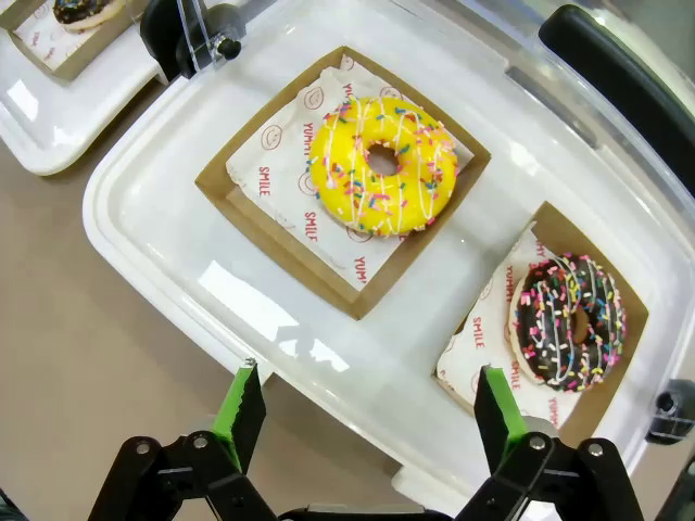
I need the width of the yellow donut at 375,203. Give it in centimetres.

The estimated width of the yellow donut at 375,203 is 9.1cm.

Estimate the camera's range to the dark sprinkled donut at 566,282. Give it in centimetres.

The estimated depth of the dark sprinkled donut at 566,282 from the camera is 22.7cm.

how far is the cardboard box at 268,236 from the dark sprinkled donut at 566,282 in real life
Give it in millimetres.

Straight-line distance, the dark sprinkled donut at 566,282 to the cardboard box at 268,236: 193mm.

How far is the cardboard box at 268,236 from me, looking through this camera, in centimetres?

The range from the camera to the cardboard box at 268,236 is 24.6cm.

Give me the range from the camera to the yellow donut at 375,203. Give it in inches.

The range from the camera to the yellow donut at 375,203 is 8.9in.

